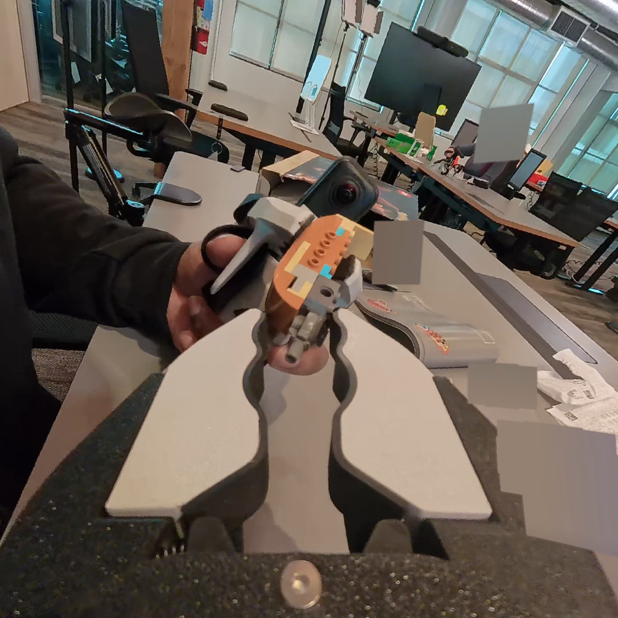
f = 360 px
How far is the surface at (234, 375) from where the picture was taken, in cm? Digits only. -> 9
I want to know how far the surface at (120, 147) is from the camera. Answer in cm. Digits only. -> 317
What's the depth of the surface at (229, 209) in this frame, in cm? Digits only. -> 60
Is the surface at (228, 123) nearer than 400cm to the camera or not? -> yes
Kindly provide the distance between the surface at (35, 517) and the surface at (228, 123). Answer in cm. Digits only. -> 195
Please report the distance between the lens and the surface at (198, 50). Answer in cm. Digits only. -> 260
